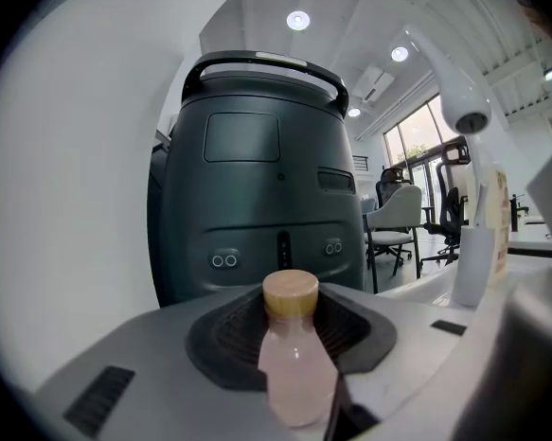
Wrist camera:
### How far away from the viewer does point column 177, row 244 sit?
25.3 cm

### depth check: point column 390, row 148 beyond the dark round machine @ column 257, row 183?
Yes

